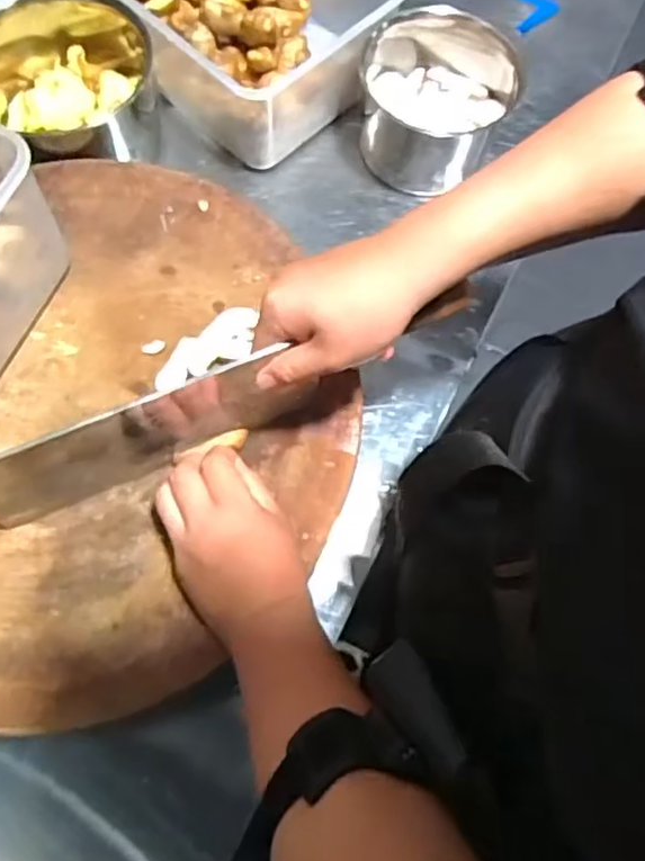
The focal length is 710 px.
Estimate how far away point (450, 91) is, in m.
0.65
